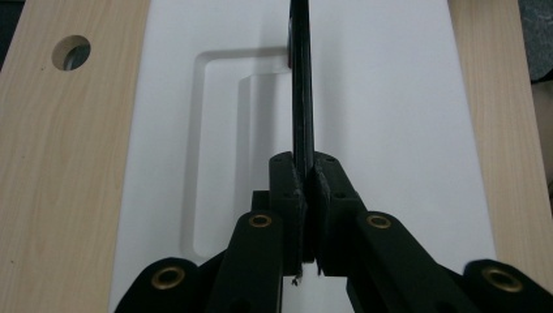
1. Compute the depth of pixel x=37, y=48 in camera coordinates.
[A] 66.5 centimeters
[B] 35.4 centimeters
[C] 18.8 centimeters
B
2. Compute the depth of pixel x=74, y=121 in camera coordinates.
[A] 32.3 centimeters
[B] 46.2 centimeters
A
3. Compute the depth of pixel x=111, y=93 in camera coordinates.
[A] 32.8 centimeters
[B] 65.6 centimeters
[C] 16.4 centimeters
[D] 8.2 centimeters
A
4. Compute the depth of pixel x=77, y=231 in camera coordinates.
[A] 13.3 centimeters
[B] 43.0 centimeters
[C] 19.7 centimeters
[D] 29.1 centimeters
D
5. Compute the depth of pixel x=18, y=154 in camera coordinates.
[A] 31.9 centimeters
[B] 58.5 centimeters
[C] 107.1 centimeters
A
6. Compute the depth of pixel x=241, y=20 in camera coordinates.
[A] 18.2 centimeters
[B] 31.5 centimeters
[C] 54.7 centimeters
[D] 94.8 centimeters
A
